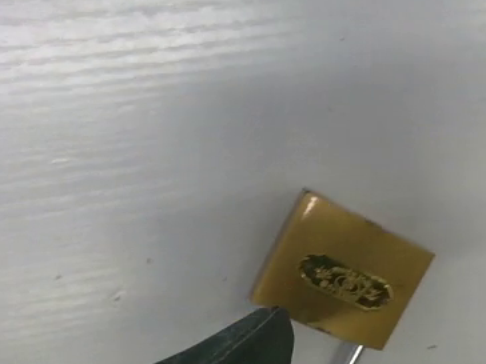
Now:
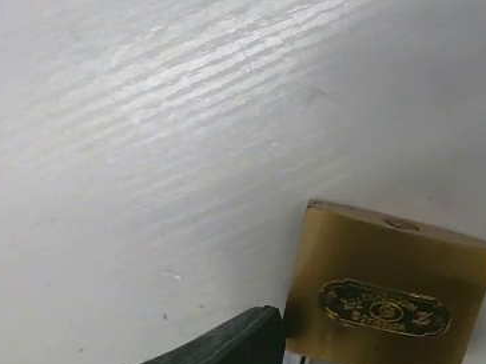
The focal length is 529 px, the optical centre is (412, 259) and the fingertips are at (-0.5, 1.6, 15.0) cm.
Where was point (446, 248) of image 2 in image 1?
[401, 245]
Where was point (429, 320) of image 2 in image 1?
[377, 297]
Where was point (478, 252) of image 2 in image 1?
[422, 253]
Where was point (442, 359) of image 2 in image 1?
[378, 330]
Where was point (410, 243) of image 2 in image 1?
[376, 235]
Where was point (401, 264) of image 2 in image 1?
[366, 250]
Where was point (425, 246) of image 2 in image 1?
[386, 240]
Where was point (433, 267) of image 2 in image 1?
[388, 257]
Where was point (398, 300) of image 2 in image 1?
[358, 277]
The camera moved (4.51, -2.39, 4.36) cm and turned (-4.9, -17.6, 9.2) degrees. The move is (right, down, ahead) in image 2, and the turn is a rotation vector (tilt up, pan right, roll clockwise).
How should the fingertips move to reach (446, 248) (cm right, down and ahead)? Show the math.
In image 1: (401, 245)
Lens distortion: small
Corrected for the turn = (401, 245) rotated by (4.9, 17.6, -9.2) degrees = (562, 186)
Parallax in x = 562 - 446 = 116 px
Pixels from centre = 562 - 412 = 150 px
Depth = (focal length × move right - pixels from centre × move ahead) / parallax = (529 × 4.51 - 150 × 4.36) / 116 = (2385.79 - 654) / 116 = 1731.79 / 116 = 14.9 cm
Right of the camera = (x - centre x) × depth / focal length = (446 - 412) × 14.9 / 529 = 1.0 cm
Down from the camera = (y - centre y) × depth / focal length = (248 - 259) × 14.9 / 529 = -0.3 cm
Offset = (right, down, depth) - fingertips = (1.0, -0.3, 14.9) - (-0.5, 1.6, 15.0) = (1.5, -1.9, -0.1) cm
Would the fingertips close on that exact spot? no
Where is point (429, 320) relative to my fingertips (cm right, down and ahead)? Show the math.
In image 1: (377, 297)
Lens distortion: small
Corrected for the turn = (377, 297) rotated by (4.9, 17.6, -9.2) degrees = (544, 244)
Parallax in x = 544 - 429 = 115 px
Pixels from centre = 544 - 412 = 132 px
Depth = (focal length × move right - pixels from centre × move ahead) / parallax = (529 × 4.51 - 132 × 4.36) / 115 = (2385.79 - 575.52) / 115 = 1810.27 / 115 = 15.7 cm
Right of the camera = (x - centre x) × depth / focal length = (429 - 412) × 15.7 / 529 = 0.5 cm
Down from the camera = (y - centre y) × depth / focal length = (320 - 259) × 15.7 / 529 = 1.8 cm
Offset = (right, down, depth) - fingertips = (0.5, 1.8, 15.7) - (-0.5, 1.6, 15.0) = (1.0, 0.2, 0.7) cm
Would the fingertips close on that exact spot? yes
